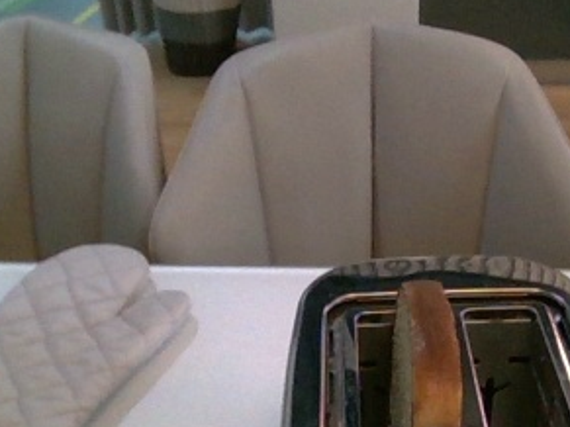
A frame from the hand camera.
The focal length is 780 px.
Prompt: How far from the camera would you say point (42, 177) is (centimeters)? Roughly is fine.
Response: 100 cm

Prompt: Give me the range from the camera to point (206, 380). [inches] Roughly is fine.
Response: 25 in

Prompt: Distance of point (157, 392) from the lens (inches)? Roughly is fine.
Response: 25 in

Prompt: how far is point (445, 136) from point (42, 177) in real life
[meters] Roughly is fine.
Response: 0.50 m

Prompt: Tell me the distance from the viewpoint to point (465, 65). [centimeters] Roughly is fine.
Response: 89 cm

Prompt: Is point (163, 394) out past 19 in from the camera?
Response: yes

